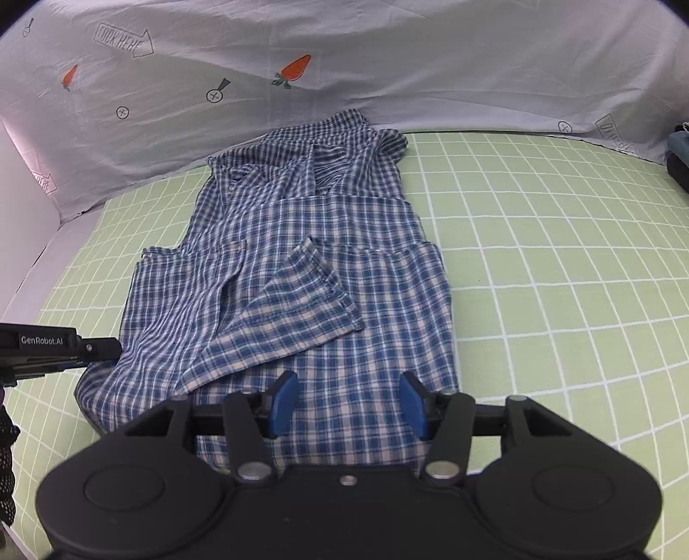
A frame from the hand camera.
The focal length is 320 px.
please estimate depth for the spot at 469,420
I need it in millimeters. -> Approximately 76mm.
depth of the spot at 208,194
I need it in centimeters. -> 35.7cm from the camera.
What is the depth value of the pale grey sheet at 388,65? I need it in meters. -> The pale grey sheet at 388,65 sits about 0.391m away.
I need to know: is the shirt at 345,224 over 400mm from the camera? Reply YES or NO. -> NO
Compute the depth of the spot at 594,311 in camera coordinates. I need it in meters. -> I'd say 0.210m.
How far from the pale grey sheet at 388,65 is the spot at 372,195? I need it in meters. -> It comes to 0.267m.
